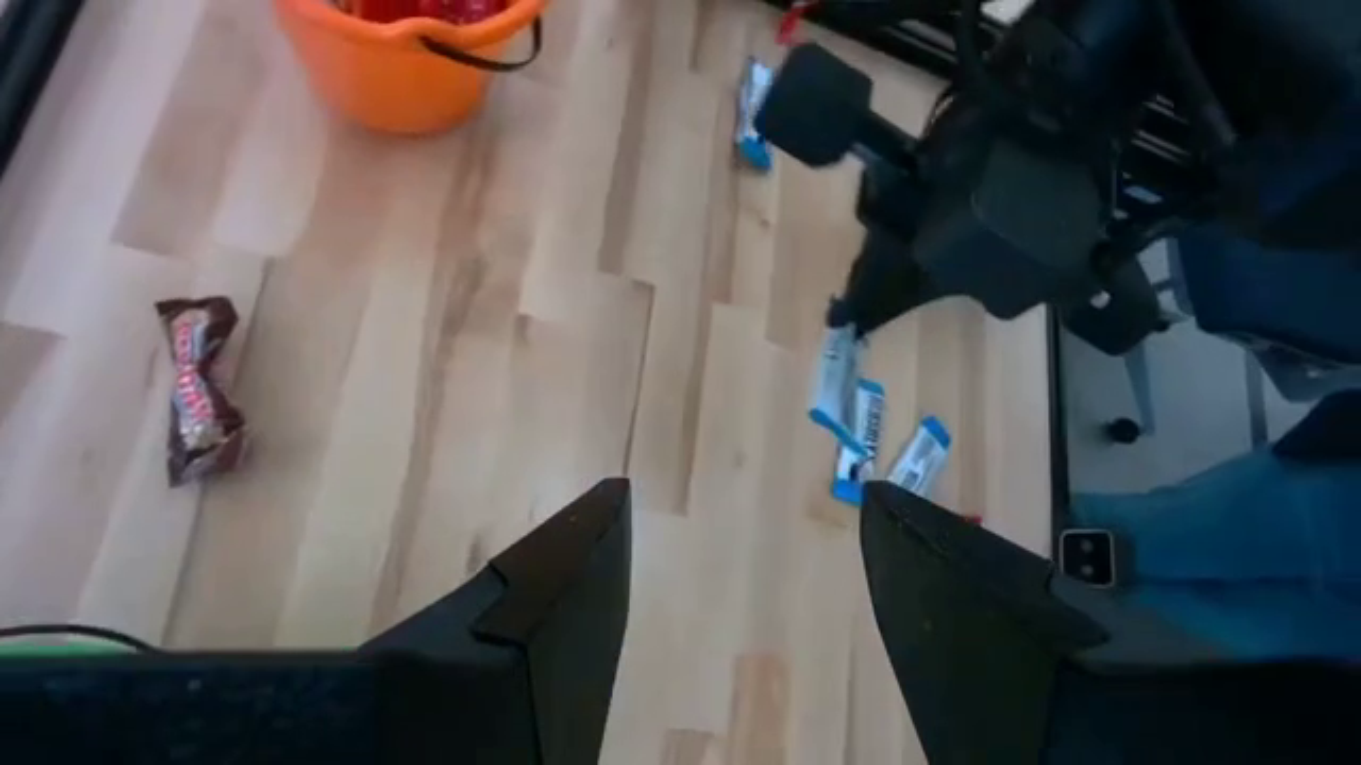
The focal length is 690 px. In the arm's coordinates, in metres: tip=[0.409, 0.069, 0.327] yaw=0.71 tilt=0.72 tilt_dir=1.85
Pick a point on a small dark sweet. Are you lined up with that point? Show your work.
Small dark sweet: pixel (196, 319)
Going straight down, the gripper lands at: (518, 572)
Gap right in the image ≈ -0.177 m
Gap up in the image ≈ 0.124 m
Image right, in the arm's axes = (cos(yaw), sin(yaw)) = (cos(0.71), sin(0.71)) = (0.758, 0.652)
Image up, in the arm's axes = (-sin(yaw), cos(yaw)) = (-0.652, 0.758)
Move = gap right × image right + gap up × image up = -0.177 × (0.758, 0.652) + 0.124 × (-0.652, 0.758) = (-0.215, -0.021) m
Target = tip + move = (0.409, 0.069) + (-0.215, -0.021) = (0.194, 0.048) m
Distance to move = √((-0.215)² + (-0.021)²) = 0.216 m
Lined up (within 0.02 m)? 0.216 ≥ 0.02, so no
